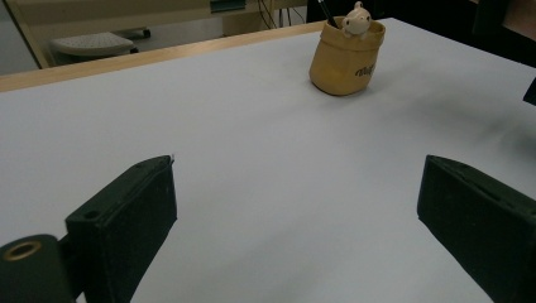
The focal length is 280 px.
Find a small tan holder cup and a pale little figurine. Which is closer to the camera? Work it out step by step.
Small tan holder cup: at (347, 58), depth ≈ 31.9 cm
Pale little figurine: at (357, 19), depth ≈ 28.5 cm
Depths: 28.5 < 31.9
Answer: pale little figurine
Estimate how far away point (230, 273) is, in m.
0.175
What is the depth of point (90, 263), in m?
0.058
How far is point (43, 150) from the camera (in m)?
0.245
